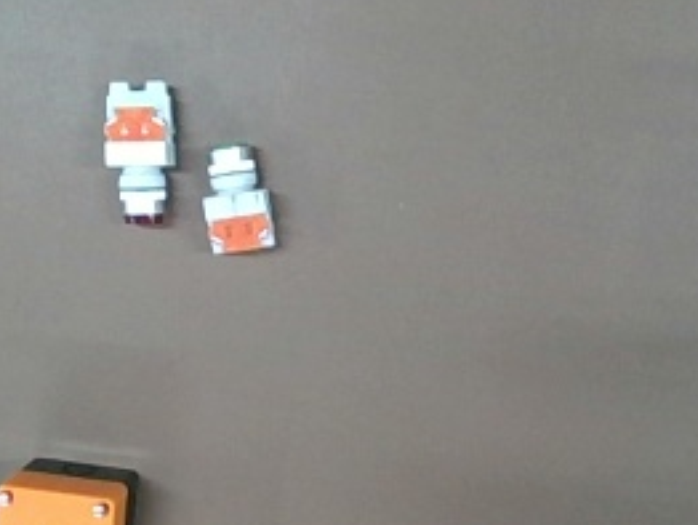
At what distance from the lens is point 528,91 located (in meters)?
0.63

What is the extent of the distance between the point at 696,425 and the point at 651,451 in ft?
0.11

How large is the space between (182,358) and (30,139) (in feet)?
0.53

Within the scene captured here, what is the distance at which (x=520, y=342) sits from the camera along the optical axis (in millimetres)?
644

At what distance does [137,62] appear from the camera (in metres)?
0.64

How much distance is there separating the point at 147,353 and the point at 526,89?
28.3 centimetres

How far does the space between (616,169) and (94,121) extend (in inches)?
12.53

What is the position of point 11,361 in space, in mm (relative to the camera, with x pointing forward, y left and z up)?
(651, 214, -63)

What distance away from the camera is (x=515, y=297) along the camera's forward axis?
2.104 ft

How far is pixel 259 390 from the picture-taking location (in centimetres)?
64.9

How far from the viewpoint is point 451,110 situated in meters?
0.63

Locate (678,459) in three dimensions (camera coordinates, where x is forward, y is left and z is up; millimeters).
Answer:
(648, -209, -126)

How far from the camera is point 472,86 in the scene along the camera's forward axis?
2.074 ft

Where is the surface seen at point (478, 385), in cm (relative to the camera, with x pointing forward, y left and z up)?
(64.6, -8.1, -7.8)

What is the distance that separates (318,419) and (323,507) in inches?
2.29

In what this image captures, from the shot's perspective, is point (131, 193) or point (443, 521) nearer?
point (131, 193)

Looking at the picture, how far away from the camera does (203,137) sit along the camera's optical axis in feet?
2.09

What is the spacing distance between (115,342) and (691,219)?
0.36m

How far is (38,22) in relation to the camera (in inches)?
24.94
